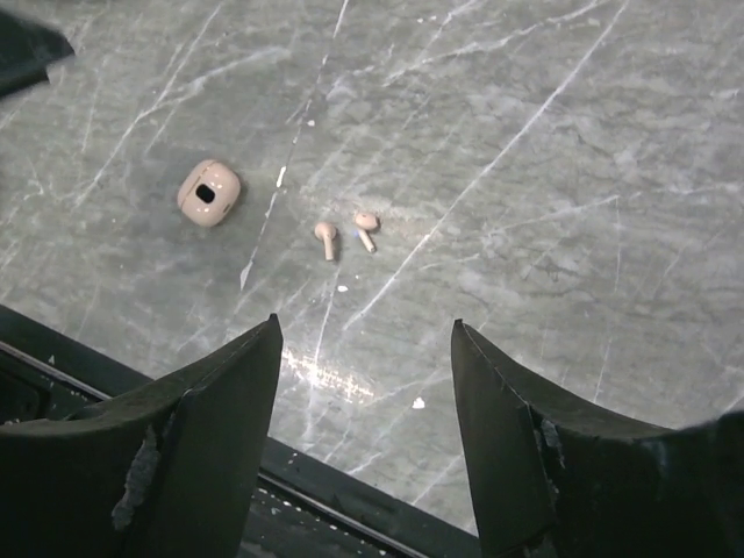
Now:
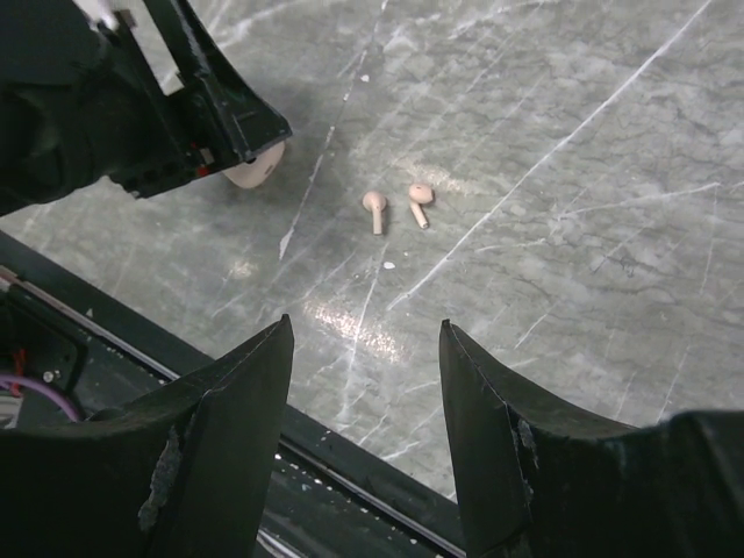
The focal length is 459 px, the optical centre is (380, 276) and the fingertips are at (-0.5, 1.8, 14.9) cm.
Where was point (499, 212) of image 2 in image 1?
[437, 233]
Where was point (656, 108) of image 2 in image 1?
[561, 136]
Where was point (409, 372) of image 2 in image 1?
[368, 386]
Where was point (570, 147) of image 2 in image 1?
[493, 172]
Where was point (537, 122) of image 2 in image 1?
[463, 153]
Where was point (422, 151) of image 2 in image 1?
[366, 184]
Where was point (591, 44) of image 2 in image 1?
[502, 86]
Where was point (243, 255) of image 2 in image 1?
[205, 289]
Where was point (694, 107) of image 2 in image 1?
[591, 134]
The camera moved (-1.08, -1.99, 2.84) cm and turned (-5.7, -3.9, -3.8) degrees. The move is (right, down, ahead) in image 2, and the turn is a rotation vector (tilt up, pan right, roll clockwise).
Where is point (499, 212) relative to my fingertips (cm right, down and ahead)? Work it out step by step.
In image 1: (437, 233)
Lens distortion: small
With the camera's turn undone = (437, 233) rotated by (5.7, 3.9, 3.8) degrees = (474, 191)
Shift in x = 474 - 499 = -25 px
Pixels from centre = 474 - 380 = 94 px
Depth = (focal length * move right - pixels from centre * move ahead) / shift = (459 * (-1.08) - 94 * 2.84) / (-25) = (-495.72 - 266.96) / (-25) = -762.68 / (-25) = 30.5 cm
Right of the camera = (x - centre x) * depth / focal length = (499 - 380) * 30.5 / 459 = 7.9 cm
Down from the camera = (y - centre y) * depth / focal length = (212 - 276) * 30.5 / 459 = -4.3 cm
From the fingertips = (right, down, depth) - fingertips = (7.9, -4.3, 30.5) - (-0.5, 1.8, 14.9) = (8.4, -6.1, 15.6) cm
Between the fingers? no
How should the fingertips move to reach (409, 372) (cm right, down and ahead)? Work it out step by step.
In image 1: (368, 386)
Lens distortion: small
With the camera's turn undone = (368, 386) rotated by (5.7, 3.9, 3.8) degrees = (394, 339)
Shift in y = 339 - 372 = -33 px
Pixels from centre = 339 - 276 = 63 px
Depth = (focal length * move down - pixels from centre * move ahead) / shift = (459 * (-1.99) - 63 * 2.84) / (-33) = (-913.41 - 178.92) / (-33) = -1092.33 / (-33) = 33.1 cm
Right of the camera = (x - centre x) * depth / focal length = (409 - 380) * 33.1 / 459 = 2.1 cm
Down from the camera = (y - centre y) * depth / focal length = (372 - 276) * 33.1 / 459 = 6.9 cm
From the fingertips = (right, down, depth) - fingertips = (2.1, 6.9, 33.1) - (-0.5, 1.8, 14.9) = (2.6, 5.1, 18.2) cm
Between the fingers? no
